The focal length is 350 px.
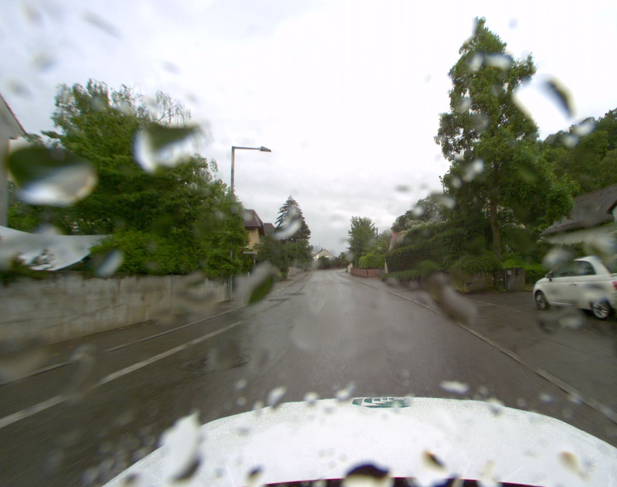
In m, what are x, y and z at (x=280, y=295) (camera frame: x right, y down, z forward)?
(-1.55, 3.25, 22.42)

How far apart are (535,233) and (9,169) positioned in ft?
136

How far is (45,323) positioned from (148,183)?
548cm

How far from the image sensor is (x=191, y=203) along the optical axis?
523 inches

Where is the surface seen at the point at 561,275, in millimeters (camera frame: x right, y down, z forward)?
(6845, 838, 8335)

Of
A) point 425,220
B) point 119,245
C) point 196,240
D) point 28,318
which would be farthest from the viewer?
point 425,220

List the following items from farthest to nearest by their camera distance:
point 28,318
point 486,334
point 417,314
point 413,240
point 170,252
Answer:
point 413,240 → point 170,252 → point 417,314 → point 28,318 → point 486,334

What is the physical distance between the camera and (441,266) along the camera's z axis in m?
19.4

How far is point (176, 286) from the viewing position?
13586 mm

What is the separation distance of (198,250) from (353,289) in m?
13.1

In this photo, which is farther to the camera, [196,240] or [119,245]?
[196,240]

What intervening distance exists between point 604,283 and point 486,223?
14483mm

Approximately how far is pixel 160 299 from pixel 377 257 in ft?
138

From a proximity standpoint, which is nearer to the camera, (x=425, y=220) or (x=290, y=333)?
(x=290, y=333)

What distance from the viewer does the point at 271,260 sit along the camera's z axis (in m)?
44.5

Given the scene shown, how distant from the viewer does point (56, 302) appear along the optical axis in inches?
342

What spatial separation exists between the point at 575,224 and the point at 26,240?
31.9 meters

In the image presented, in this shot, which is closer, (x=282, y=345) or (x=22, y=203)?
(x=282, y=345)

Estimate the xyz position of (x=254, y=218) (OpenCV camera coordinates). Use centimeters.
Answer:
(-899, -438, 6720)

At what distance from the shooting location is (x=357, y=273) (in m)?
64.0

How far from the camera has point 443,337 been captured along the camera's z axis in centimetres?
664

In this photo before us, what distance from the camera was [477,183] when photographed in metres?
17.7

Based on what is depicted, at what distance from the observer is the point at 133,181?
12.8 meters
